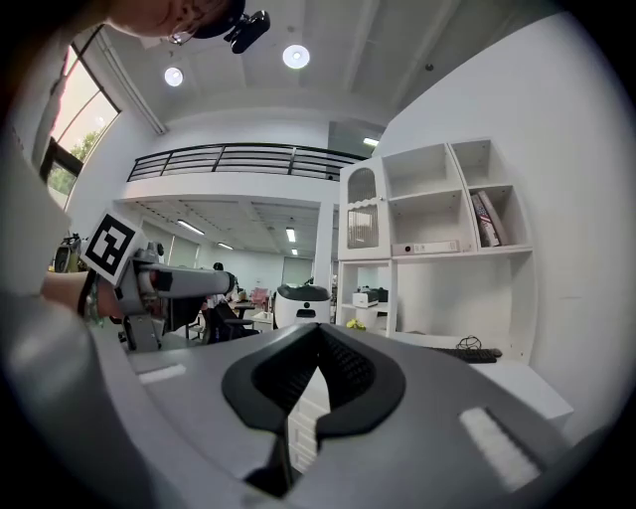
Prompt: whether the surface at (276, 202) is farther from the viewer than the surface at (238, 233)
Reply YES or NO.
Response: NO.

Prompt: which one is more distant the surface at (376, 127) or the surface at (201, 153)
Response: The surface at (376, 127).

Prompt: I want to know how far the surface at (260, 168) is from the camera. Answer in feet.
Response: About 8.3 feet.

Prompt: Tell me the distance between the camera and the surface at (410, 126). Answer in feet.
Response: About 4.7 feet.

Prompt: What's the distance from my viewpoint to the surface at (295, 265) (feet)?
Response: About 20.0 feet.

